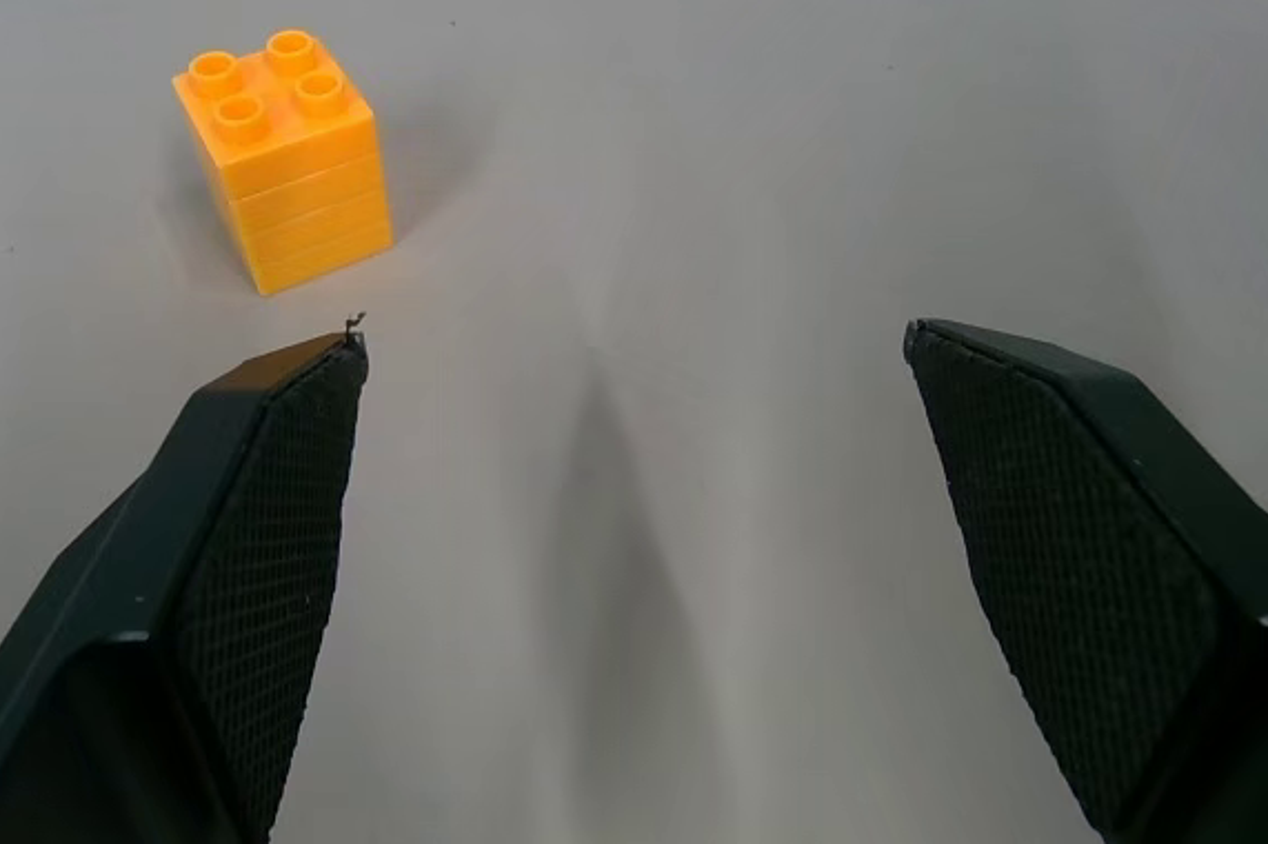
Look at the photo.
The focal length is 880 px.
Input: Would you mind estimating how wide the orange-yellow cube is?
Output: 3 cm
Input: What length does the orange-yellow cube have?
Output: 5 cm
